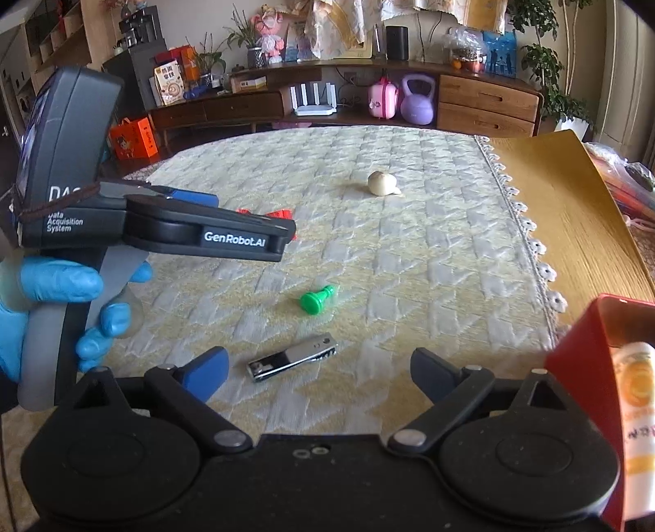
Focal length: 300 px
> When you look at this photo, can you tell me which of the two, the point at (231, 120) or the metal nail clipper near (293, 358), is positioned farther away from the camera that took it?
the point at (231, 120)
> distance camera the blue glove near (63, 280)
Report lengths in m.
0.098 m
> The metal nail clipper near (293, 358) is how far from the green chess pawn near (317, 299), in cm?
4.5 cm
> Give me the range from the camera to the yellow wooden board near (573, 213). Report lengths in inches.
10.9 in
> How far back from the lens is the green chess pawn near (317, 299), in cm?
20.6 cm
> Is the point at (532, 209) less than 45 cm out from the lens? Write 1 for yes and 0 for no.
1
